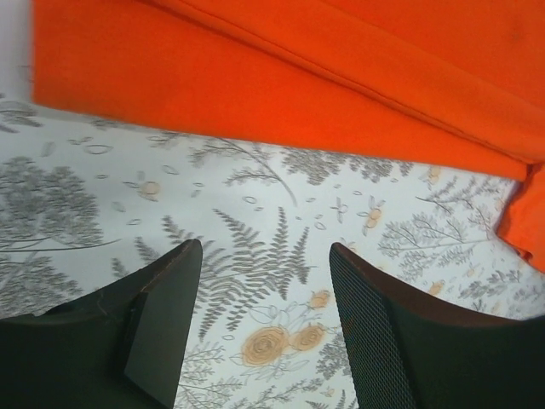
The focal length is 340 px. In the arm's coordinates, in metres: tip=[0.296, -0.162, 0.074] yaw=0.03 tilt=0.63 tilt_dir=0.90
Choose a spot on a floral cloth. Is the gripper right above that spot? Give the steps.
Floral cloth: at (100, 195)
Spot straight below the gripper: (222, 202)
Gap right in the picture ≈ -0.064 m
Gap up in the picture ≈ 0.015 m
Picture right, in the arm's axes = (cos(yaw), sin(yaw)) = (cos(0.03), sin(0.03)) = (1.000, 0.030)
Picture up, in the arm's axes = (-sin(yaw), cos(yaw)) = (-0.030, 1.000)
Move = gap right * picture right + gap up * picture up = -0.064 * (1.000, 0.030) + 0.015 * (-0.030, 1.000) = (-0.064, 0.013) m
Target = tip + move = (0.296, -0.162) + (-0.064, 0.013) = (0.232, -0.149) m
Length of the move = sqrt((-0.064)^2 + 0.013^2) = 0.065 m
Lined up (within 0.02 m)? 0.065 >= 0.02, so no
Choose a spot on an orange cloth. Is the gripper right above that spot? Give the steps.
Orange cloth: at (430, 81)
Spot straight below the gripper: (222, 202)
Gap right in the picture ≈ 0.134 m
Gap up in the picture ≈ 0.066 m
Picture right, in the arm's axes = (cos(yaw), sin(yaw)) = (cos(0.03), sin(0.03)) = (1.000, 0.030)
Picture up, in the arm's axes = (-sin(yaw), cos(yaw)) = (-0.030, 1.000)
Move = gap right * picture right + gap up * picture up = 0.134 * (1.000, 0.030) + 0.066 * (-0.030, 1.000) = (0.132, 0.070) m
Target = tip + move = (0.296, -0.162) + (0.132, 0.070) = (0.428, -0.092) m
Length of the move = sqrt(0.132^2 + 0.070^2) = 0.149 m
Lined up (within 0.02 m)? 0.149 >= 0.02, so no
